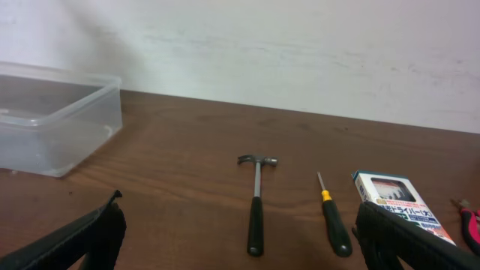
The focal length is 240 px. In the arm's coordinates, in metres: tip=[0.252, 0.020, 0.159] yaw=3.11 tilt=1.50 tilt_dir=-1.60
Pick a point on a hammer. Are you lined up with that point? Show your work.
Hammer: pixel (260, 160)
Spot straight below the gripper: below the picture
Gap right in the picture ≈ 0.044 m
Gap up in the picture ≈ 0.272 m
Picture right, in the arm's axes = (cos(yaw), sin(yaw)) = (cos(3.11), sin(3.11)) = (-1.000, 0.032)
Picture up, in the arm's axes = (-sin(yaw), cos(yaw)) = (-0.032, -1.000)
Move = gap right × picture right + gap up × picture up = 0.044 × (-1.000, 0.032) + 0.272 × (-0.032, -1.000) = (-0.053, -0.271) m
Goal = tip + move = (0.252, 0.020) + (-0.053, -0.271) = (0.199, -0.251) m
Distance to move = √((-0.053)² + (-0.271)²) = 0.276 m
Lined up (within 0.02 m)? 0.276 ≥ 0.02, so no
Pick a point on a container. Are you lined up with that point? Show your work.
Container: pixel (47, 143)
Spot straight below the gripper: below the picture
Gap right in the picture ≈ -0.239 m
Gap up in the picture ≈ 0.195 m
Picture right, in the arm's axes = (cos(yaw), sin(yaw)) = (cos(3.11), sin(3.11)) = (-1.000, 0.032)
Picture up, in the arm's axes = (-sin(yaw), cos(yaw)) = (-0.032, -1.000)
Move = gap right × picture right + gap up × picture up = -0.239 × (-1.000, 0.032) + 0.195 × (-0.032, -1.000) = (0.233, -0.203) m
Goal = tip + move = (0.252, 0.020) + (0.233, -0.203) = (0.485, -0.183) m
Distance to move = √(0.233² + (-0.203)²) = 0.309 m
Lined up (within 0.02 m)? 0.309 ≥ 0.02, so no
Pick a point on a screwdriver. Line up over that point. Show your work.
Screwdriver: pixel (339, 237)
Spot straight below the gripper: below the picture
Gap right in the picture ≈ 0.125 m
Gap up in the picture ≈ 0.124 m
Picture right, in the arm's axes = (cos(yaw), sin(yaw)) = (cos(3.11), sin(3.11)) = (-1.000, 0.032)
Picture up, in the arm's axes = (-sin(yaw), cos(yaw)) = (-0.032, -1.000)
Move = gap right × picture right + gap up × picture up = 0.125 × (-1.000, 0.032) + 0.124 × (-0.032, -1.000) = (-0.129, -0.120) m
Goal = tip + move = (0.252, 0.020) + (-0.129, -0.120) = (0.123, -0.100) m
Distance to move = √((-0.129)² + (-0.120)²) = 0.176 m
Lined up before moving (within 0.02 m)? 0.176 ≥ 0.02, so no
